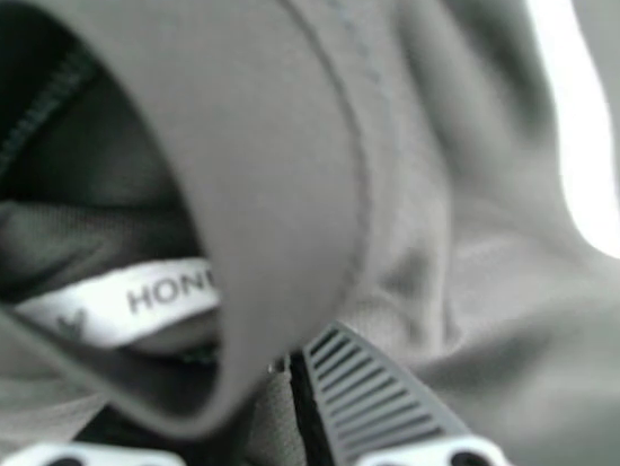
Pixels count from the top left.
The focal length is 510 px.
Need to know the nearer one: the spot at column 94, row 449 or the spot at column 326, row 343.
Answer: spot at column 94, row 449
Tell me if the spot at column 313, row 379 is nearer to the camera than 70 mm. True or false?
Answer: false
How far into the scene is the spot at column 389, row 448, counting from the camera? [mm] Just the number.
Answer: 79
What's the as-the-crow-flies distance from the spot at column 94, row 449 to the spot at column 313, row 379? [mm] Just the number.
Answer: 40
